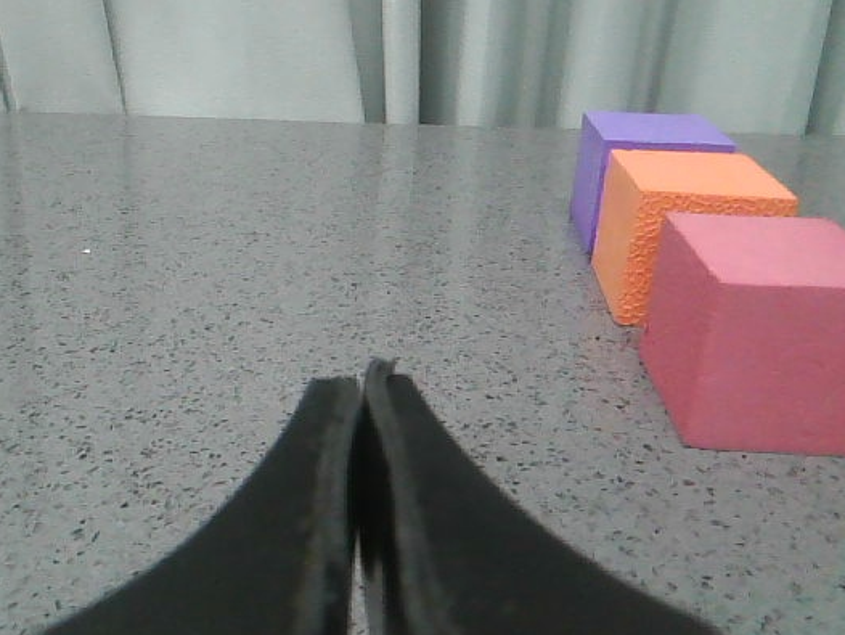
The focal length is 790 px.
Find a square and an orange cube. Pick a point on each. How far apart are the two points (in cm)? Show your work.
Square: at (754, 346), depth ≈ 23.6 cm
Orange cube: at (651, 184), depth ≈ 31.3 cm
Offset in the image plane ≈ 5.4 cm
Depth offset = 31.3 - 23.6 = 7.7 cm
Total distance = √(offset in the image plane² + depth offset²) = √(5.4² + 7.7²) = 9.4 cm
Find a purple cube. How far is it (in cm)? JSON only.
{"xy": [608, 132], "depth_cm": 38.8}
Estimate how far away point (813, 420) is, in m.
0.243
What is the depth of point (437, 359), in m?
0.300
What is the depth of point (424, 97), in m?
0.661
